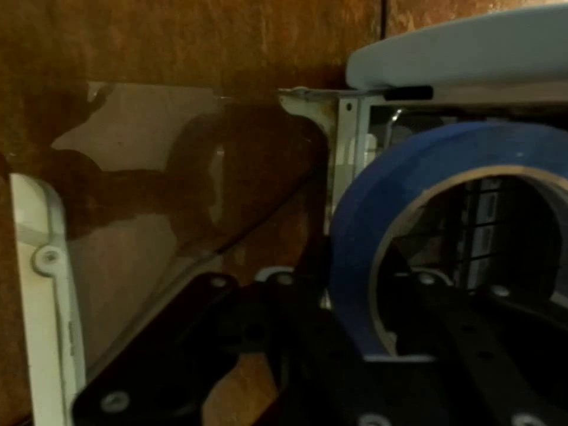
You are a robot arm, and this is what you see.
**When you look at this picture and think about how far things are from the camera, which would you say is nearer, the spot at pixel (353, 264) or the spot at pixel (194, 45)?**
The spot at pixel (353, 264)

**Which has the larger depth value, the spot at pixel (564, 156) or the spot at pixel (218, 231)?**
The spot at pixel (218, 231)

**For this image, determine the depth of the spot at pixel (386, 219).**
13.7 cm

